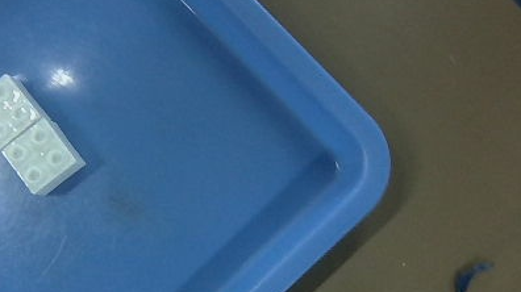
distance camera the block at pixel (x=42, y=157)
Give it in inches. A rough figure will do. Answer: Roughly 14 inches
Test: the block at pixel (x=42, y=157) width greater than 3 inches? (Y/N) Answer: N
